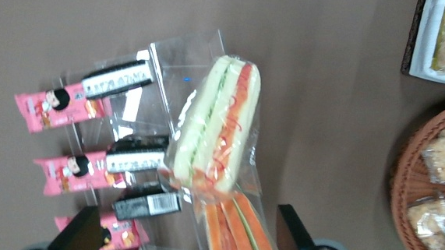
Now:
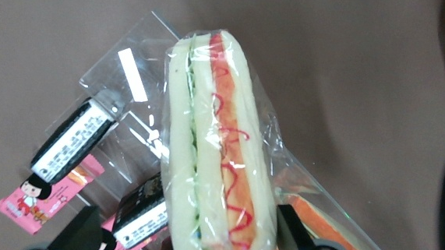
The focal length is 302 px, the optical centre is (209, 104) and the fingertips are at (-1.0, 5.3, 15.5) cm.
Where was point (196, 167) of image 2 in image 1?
[205, 128]
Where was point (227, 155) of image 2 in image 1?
[225, 132]
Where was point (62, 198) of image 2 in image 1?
[70, 117]
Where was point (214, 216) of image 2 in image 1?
[204, 157]
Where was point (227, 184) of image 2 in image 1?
[218, 147]
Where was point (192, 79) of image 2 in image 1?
[223, 81]
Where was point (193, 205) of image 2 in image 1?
[195, 145]
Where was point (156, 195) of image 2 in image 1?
[148, 146]
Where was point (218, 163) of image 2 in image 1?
[218, 133]
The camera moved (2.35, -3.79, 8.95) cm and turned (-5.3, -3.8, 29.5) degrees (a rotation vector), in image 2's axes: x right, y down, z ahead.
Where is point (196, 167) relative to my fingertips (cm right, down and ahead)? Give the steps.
Same point in image 1: (205, 128)
Lens distortion: small
Corrected for the turn = (205, 128) rotated by (5.3, 3.8, -29.5) degrees = (229, 95)
Shift in y = 95 - 167 = -72 px
Pixels from centre = 95 - 104 = -9 px
Depth = (focal length × move down - pixels from centre × move ahead) / shift = (302 × (-3.79) - (-9) × 8.95) / (-72) = (-1144.58 - (-80.55)) / (-72) = -1064.03 / (-72) = 14.8 cm
Right of the camera = (x - centre x) × depth / focal length = (196 - 209) × 14.8 / 302 = -0.6 cm
Down from the camera = (y - centre y) × depth / focal length = (167 - 104) × 14.8 / 302 = 3.1 cm
Offset = (right, down, depth) - fingertips = (-0.6, 3.1, 14.8) - (-1.0, 5.3, 15.5) = (0.4, -2.2, -0.7) cm
Between the fingers? no
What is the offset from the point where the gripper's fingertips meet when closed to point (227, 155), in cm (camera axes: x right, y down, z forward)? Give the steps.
Same point in image 1: (225, 132)
Lens distortion: small
Corrected for the turn = (225, 132) rotated by (5.3, 3.8, -29.5) degrees = (249, 89)
Shift in y = 89 - 155 = -66 px
Pixels from centre = 89 - 104 = -15 px
Depth = (focal length × move down - pixels from centre × move ahead) / shift = (302 × (-3.79) - (-15) × 8.95) / (-66) = (-1144.58 - (-134.25)) / (-66) = -1010.33 / (-66) = 15.3 cm
Right of the camera = (x - centre x) × depth / focal length = (227 - 209) × 15.3 / 302 = 0.9 cm
Down from the camera = (y - centre y) × depth / focal length = (155 - 104) × 15.3 / 302 = 2.6 cm
Offset = (right, down, depth) - fingertips = (0.9, 2.6, 15.3) - (-1.0, 5.3, 15.5) = (1.9, -2.7, -0.2) cm
Between the fingers? no
